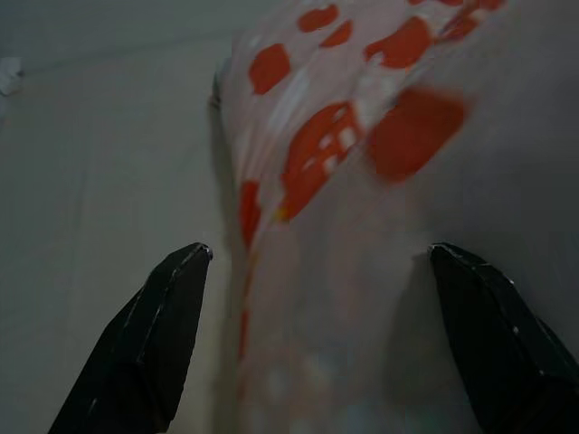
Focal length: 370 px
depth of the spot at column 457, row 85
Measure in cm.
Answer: The depth of the spot at column 457, row 85 is 12.8 centimeters.
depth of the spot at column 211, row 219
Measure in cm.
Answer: The depth of the spot at column 211, row 219 is 38.1 centimeters.
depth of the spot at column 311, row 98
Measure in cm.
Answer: The depth of the spot at column 311, row 98 is 28.5 centimeters.
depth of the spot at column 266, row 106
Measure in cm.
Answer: The depth of the spot at column 266, row 106 is 32.2 centimeters.
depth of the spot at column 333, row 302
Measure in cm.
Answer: The depth of the spot at column 333, row 302 is 12.3 centimeters.
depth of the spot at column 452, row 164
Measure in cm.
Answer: The depth of the spot at column 452, row 164 is 11.3 centimeters.
